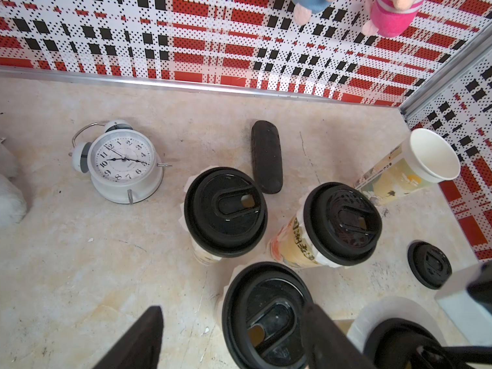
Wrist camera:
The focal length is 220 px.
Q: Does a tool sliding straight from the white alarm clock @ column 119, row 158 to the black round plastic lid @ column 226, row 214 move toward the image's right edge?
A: yes
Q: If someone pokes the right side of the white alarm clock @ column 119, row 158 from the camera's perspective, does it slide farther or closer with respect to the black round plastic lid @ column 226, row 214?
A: farther
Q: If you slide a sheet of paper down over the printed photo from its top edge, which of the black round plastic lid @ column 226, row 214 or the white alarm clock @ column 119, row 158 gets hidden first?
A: the white alarm clock
